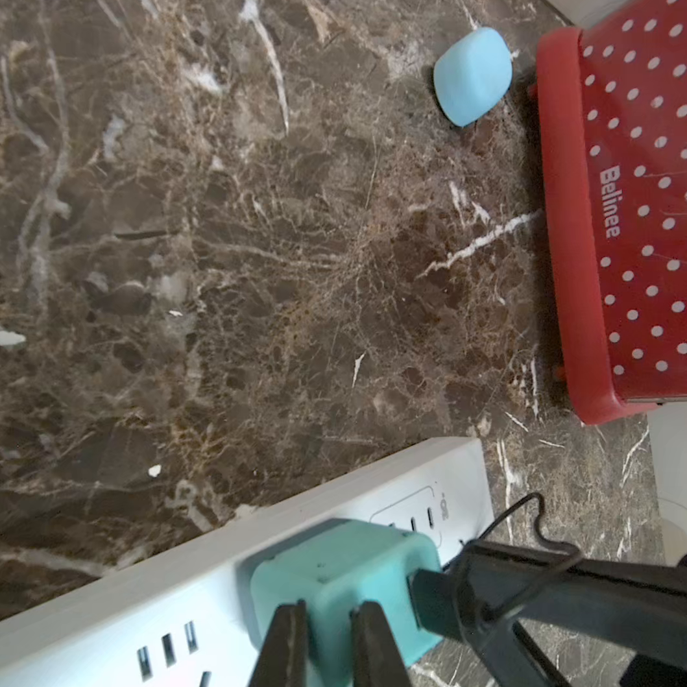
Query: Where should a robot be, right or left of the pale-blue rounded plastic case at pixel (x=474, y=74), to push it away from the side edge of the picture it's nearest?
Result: right
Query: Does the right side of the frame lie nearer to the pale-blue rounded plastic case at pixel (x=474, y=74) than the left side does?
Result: yes
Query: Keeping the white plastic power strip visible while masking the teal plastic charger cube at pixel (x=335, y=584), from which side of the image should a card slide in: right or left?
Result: right
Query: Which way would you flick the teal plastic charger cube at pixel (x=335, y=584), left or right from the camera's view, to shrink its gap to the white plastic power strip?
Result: left
